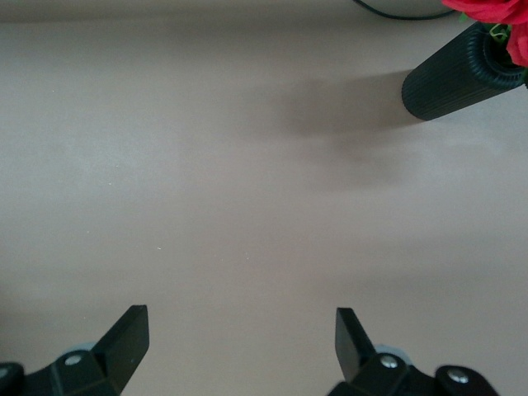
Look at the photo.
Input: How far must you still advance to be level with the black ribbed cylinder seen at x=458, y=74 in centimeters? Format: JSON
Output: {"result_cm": 27}
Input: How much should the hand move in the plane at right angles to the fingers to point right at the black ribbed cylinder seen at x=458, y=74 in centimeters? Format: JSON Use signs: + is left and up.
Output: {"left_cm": -26, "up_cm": 19}
